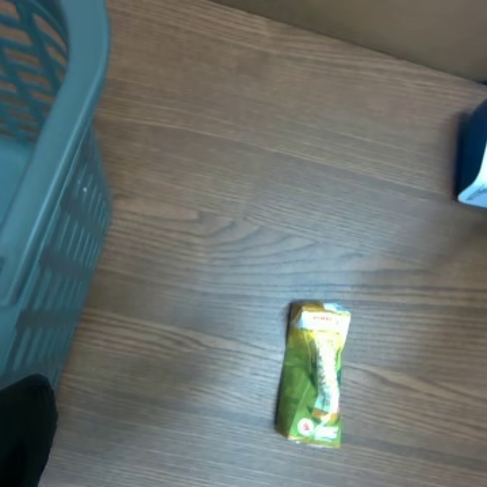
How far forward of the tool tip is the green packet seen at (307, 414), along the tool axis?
Roughly 0.231 metres.

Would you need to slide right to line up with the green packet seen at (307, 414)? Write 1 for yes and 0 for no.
1

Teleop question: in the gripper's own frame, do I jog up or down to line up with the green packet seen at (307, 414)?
Down.

